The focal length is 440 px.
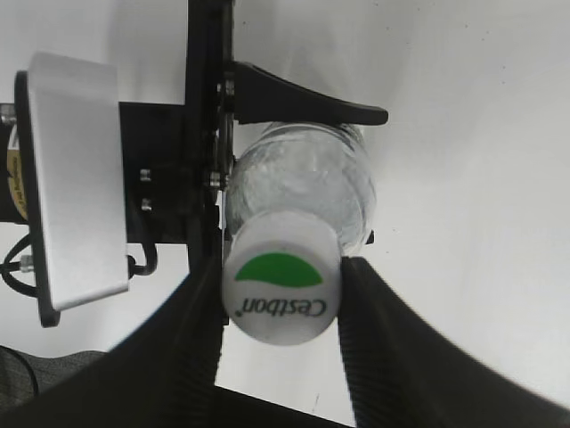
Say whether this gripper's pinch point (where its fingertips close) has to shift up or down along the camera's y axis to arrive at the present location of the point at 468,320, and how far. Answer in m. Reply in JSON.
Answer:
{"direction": "down", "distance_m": 0.058}

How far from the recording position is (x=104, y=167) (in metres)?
0.123

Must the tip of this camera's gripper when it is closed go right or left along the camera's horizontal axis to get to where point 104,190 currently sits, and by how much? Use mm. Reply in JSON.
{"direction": "left", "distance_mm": 51}

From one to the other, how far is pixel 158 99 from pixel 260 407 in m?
0.249

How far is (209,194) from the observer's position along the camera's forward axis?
19.3cm

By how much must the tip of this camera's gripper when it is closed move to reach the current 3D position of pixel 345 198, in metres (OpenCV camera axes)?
(0.023, -0.025, 0.040)

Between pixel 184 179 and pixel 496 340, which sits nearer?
pixel 184 179

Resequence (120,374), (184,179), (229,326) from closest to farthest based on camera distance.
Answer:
(120,374), (184,179), (229,326)

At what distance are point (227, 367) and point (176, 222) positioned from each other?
20.0 cm

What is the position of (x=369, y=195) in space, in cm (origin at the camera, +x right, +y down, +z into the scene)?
(3.2, -0.1, 17.1)

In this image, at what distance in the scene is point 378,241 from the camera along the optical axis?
29.4 centimetres

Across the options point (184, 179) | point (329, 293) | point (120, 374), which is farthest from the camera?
point (184, 179)

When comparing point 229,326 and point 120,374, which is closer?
point 120,374

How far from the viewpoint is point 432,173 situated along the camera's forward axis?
10.81 inches

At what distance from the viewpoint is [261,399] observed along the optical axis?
351mm

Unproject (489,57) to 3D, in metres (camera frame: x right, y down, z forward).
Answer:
(0.115, -0.079, 0.250)

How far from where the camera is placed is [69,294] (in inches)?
5.18

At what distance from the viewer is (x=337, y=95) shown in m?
0.271

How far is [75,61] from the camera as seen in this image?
119mm

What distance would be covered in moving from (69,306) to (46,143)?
5.1cm

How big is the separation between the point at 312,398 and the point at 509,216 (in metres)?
0.198

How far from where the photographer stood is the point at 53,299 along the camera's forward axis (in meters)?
0.131

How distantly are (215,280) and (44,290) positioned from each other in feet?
0.198

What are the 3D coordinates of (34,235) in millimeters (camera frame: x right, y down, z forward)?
(-72, 11, 125)

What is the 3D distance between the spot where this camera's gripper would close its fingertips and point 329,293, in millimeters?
18

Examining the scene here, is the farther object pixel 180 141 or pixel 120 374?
pixel 180 141
